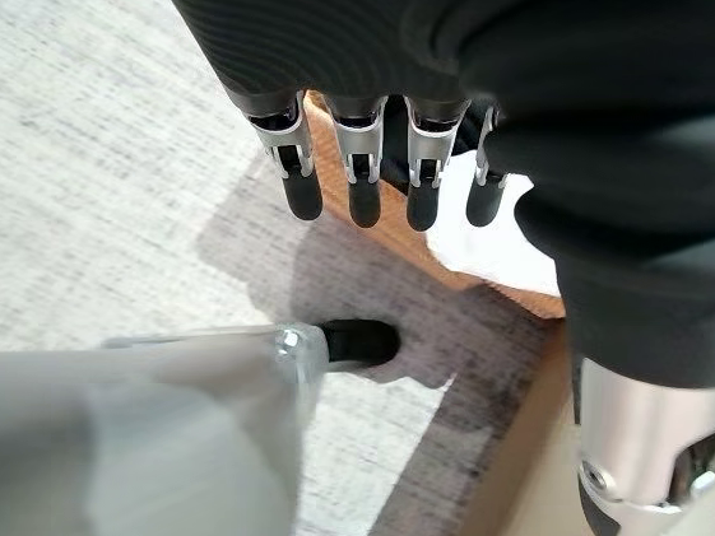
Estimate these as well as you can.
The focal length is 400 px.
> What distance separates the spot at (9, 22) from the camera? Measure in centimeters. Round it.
60 centimetres
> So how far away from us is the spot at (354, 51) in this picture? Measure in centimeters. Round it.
8 centimetres
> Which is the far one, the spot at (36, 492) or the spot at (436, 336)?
the spot at (436, 336)
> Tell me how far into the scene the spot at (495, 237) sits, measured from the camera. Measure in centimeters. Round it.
33 centimetres
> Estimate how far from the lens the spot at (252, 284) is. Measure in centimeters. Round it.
57 centimetres
